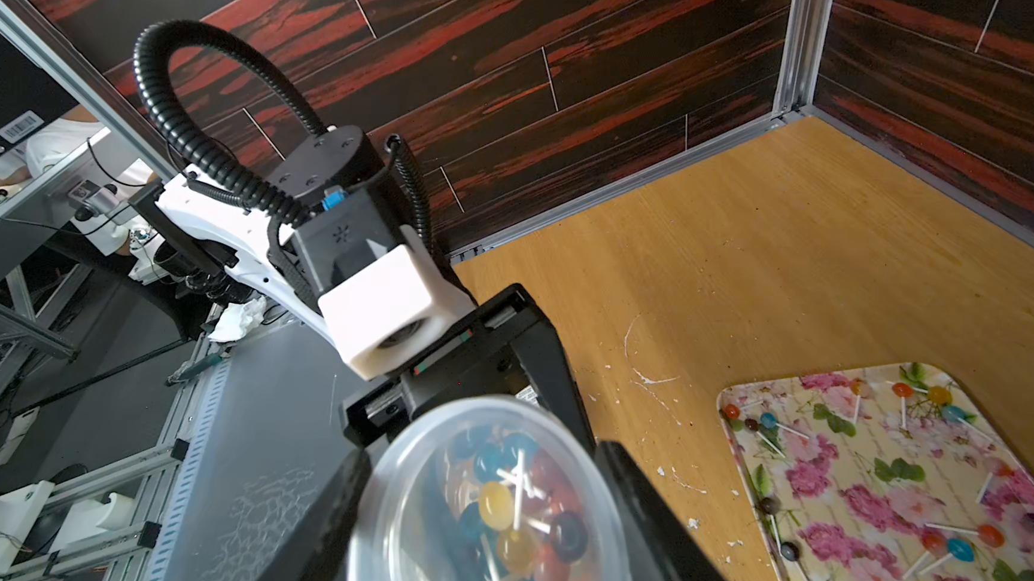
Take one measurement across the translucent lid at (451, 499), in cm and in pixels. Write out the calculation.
Physical size ≈ 4.9 cm
Endpoints: (361, 499), (612, 499)
Apparent size = 612 - 361 = 251 px
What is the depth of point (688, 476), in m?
0.436
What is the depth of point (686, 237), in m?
0.629
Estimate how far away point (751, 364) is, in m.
0.483
